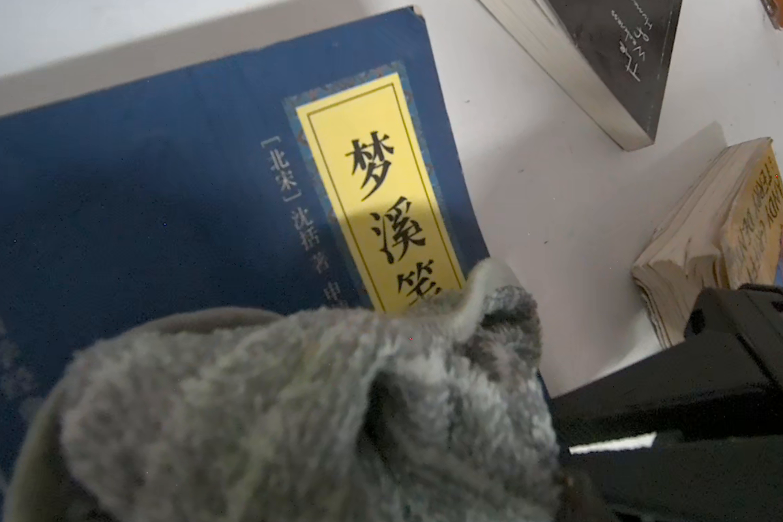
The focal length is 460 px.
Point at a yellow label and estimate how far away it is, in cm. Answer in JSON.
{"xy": [357, 125], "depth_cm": 11.7}
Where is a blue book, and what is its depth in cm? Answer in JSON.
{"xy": [252, 179], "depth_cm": 10.5}
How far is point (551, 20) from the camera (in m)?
0.166
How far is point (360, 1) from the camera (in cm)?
14.0
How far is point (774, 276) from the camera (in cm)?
22.8
